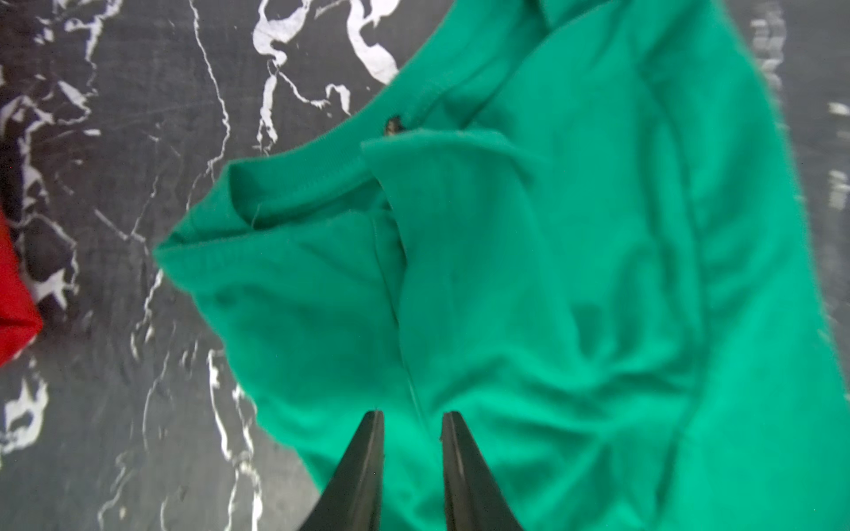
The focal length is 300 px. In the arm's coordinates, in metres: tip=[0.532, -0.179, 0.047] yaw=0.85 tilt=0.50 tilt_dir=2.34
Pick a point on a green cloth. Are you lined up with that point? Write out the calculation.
Green cloth: at (541, 264)
Going straight down, the gripper lands at: (414, 398)
Gap right in the picture ≈ 0.052 m
Gap up in the picture ≈ 0.048 m
Picture right, in the arm's axes = (cos(yaw), sin(yaw)) = (cos(0.85), sin(0.85)) = (0.660, 0.751)
Picture up, in the arm's axes = (-sin(yaw), cos(yaw)) = (-0.751, 0.660)
Move = gap right × picture right + gap up × picture up = 0.052 × (0.660, 0.751) + 0.048 × (-0.751, 0.660) = (-0.002, 0.071) m
Goal = tip + move = (0.532, -0.179) + (-0.002, 0.071) = (0.530, -0.108) m
Distance to move = √((-0.002)² + 0.071²) = 0.071 m
Lined up (within 0.02 m)? 0.071 ≥ 0.02, so no
